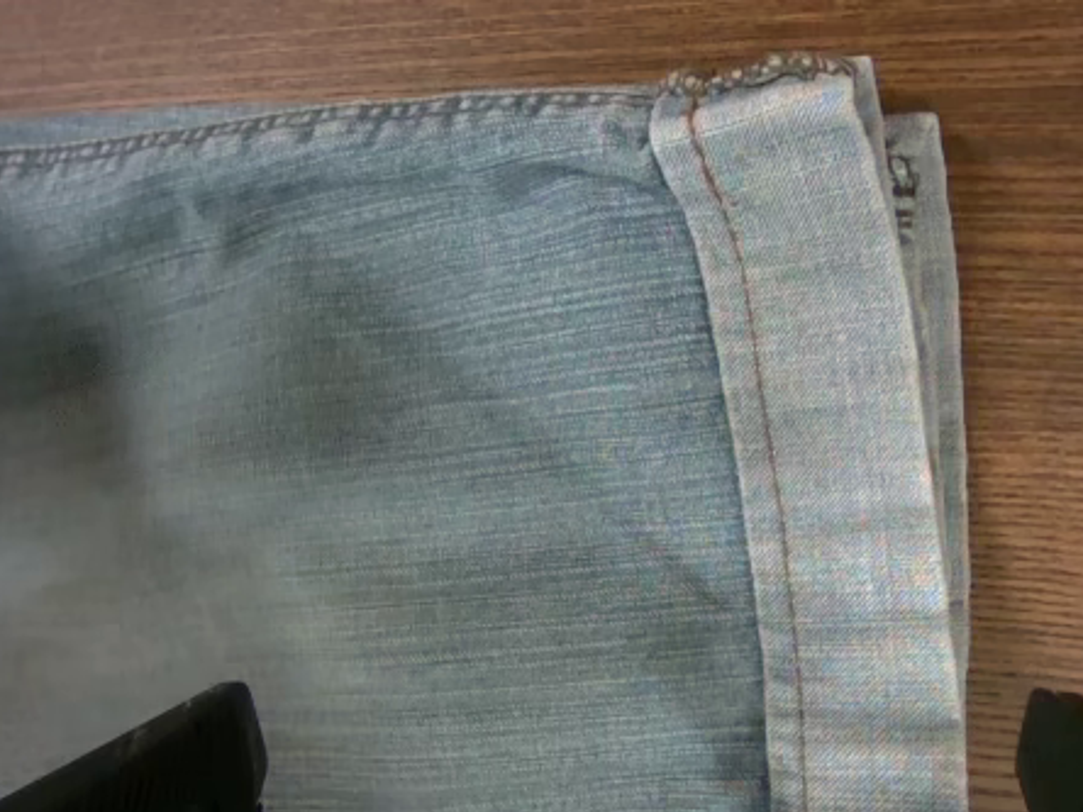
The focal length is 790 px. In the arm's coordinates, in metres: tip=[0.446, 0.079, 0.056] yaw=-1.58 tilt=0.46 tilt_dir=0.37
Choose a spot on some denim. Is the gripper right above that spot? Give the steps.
Denim: at (376, 379)
Where the gripper would land: (716, 609)
Gap right in the image ~ -0.074 m
Gap up in the image ~ 0.046 m
Image right, in the arm's axes = (cos(yaw), sin(yaw)) = (cos(-1.58), sin(-1.58)) = (-0.009, -1.000)
Image up, in the arm's axes = (-sin(yaw), cos(yaw)) = (1.000, -0.009)
Move = gap right * image right + gap up * image up = -0.074 * (-0.009, -1.000) + 0.046 * (1.000, -0.009) = (0.047, 0.074) m
New position = tip + move = (0.446, 0.079) + (0.047, 0.074) = (0.493, 0.153) m
Distance to move = sqrt(0.047**2 + 0.074**2) = 0.088 m
Lined up (within 0.02 m)? 0.088 >= 0.02, so no
